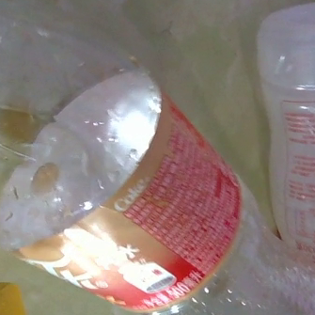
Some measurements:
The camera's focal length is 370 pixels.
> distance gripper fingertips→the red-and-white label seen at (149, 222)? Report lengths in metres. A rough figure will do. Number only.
0.02
